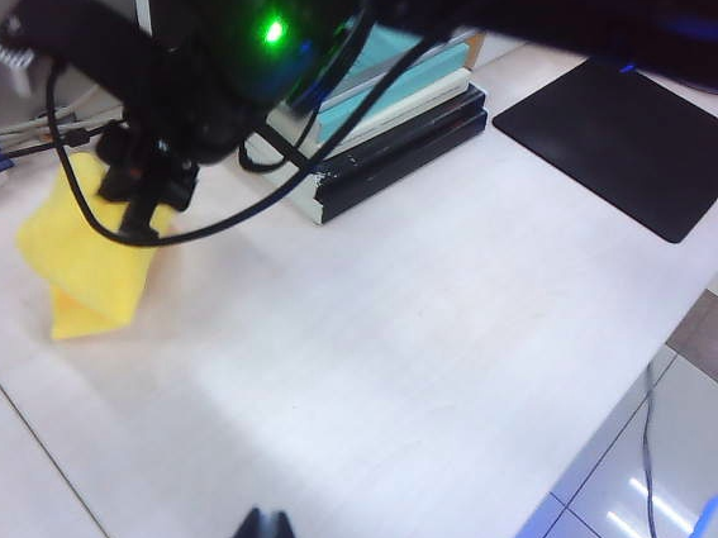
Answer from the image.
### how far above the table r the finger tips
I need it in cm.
33.6 cm.

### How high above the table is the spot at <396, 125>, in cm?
5.1 cm.

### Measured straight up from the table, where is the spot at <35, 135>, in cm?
2.6 cm.

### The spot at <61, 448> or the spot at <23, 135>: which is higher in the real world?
The spot at <23, 135>.

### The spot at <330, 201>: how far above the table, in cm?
2.8 cm.

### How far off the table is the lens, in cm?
43.4 cm.

